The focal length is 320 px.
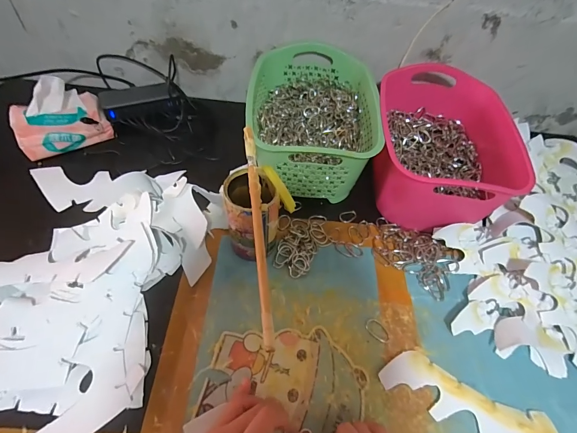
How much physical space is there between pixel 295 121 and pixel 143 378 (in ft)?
1.426

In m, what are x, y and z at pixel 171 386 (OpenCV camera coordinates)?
(-0.127, 0.186, 0.347)

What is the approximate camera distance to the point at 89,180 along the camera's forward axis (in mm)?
505

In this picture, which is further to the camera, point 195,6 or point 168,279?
point 195,6

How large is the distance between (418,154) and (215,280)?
404mm

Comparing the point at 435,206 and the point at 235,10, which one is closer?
the point at 435,206

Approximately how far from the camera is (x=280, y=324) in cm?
39.2

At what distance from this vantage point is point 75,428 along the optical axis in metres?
0.315

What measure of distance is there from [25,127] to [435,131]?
0.683 metres

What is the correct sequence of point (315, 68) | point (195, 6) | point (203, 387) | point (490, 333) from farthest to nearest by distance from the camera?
point (315, 68) → point (195, 6) → point (490, 333) → point (203, 387)

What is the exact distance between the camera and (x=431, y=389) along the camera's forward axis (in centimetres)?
36.4

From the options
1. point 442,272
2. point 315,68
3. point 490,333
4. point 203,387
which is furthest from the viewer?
point 315,68

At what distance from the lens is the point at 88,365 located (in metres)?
0.347

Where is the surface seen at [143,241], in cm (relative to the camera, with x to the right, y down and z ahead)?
(-18.5, 3.2, 40.4)

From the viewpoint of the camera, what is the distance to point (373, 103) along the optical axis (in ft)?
1.622

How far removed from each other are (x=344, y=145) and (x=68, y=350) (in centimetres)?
46.4

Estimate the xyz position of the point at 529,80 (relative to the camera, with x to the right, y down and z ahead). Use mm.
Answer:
(441, -249, 581)

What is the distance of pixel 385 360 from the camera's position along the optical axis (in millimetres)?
379

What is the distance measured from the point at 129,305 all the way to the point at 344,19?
1.757ft

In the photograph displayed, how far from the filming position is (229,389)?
0.349 m

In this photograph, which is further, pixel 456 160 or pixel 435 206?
pixel 456 160

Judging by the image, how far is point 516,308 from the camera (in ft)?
1.401

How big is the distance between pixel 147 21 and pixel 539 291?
72.5cm
